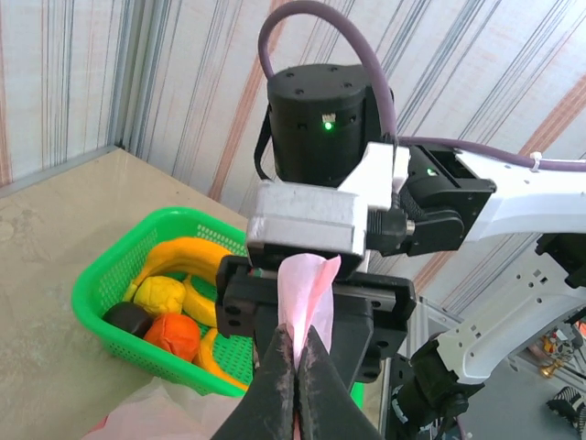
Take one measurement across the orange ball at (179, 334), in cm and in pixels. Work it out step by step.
True size: about 6.3 cm
Edge pixels: (154, 322), (199, 344)
Size in pixels = sqrt((199 - 154)^2 + (344 - 322)^2) = 50 px
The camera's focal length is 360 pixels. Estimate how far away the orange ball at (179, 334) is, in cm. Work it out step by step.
Distance from the camera = focal length * true size / size in pixels = 360 * 6.3 / 50 = 45.4 cm
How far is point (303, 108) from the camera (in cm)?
18.9
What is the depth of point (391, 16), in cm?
60.7
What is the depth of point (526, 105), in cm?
60.3
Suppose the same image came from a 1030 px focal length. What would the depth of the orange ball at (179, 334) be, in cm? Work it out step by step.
Distance from the camera = focal length * true size / size in pixels = 1030 * 6.3 / 50 = 129.8 cm
